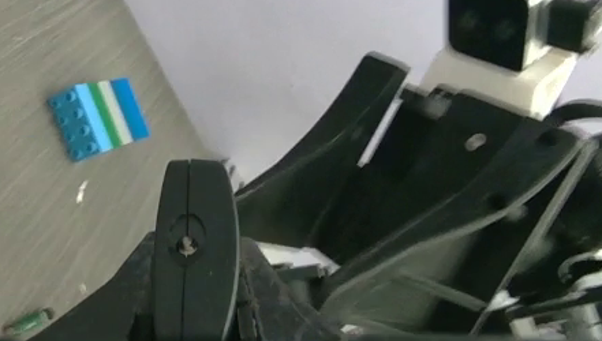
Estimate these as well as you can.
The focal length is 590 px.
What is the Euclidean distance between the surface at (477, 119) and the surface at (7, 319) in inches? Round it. 13 inches
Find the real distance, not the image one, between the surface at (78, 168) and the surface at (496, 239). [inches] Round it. 15 inches
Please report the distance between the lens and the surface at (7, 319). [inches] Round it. 15 inches
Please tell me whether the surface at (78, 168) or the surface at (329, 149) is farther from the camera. the surface at (78, 168)
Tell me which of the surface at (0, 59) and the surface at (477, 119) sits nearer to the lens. the surface at (477, 119)
